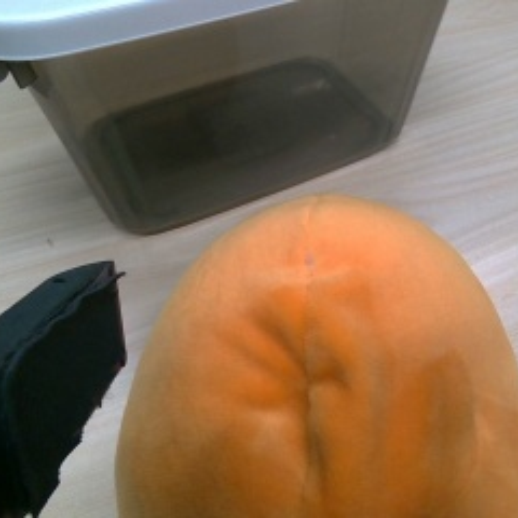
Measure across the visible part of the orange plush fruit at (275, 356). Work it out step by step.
Physical size ≈ 10.9 cm
Edges: (143, 356), (512, 356)
Size in pixels = 512 - 143 = 369 px
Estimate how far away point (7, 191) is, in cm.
28.9
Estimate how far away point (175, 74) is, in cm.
18.6
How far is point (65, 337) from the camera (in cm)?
7.4
